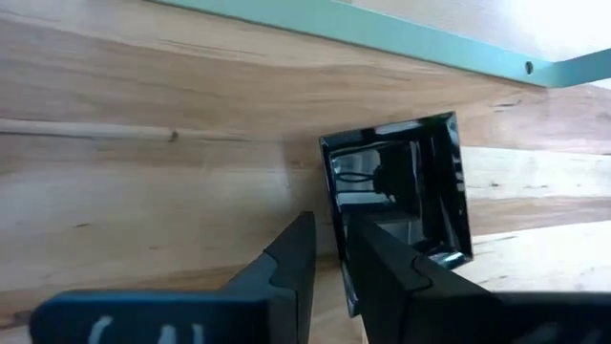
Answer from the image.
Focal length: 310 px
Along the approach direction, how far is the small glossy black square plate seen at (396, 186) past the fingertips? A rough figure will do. Roughly 1 cm ahead of the tips.
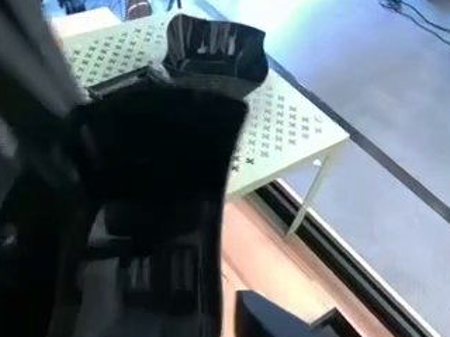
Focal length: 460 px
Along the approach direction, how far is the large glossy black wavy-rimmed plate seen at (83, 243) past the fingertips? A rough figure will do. Roughly 2 cm ahead of the tips.
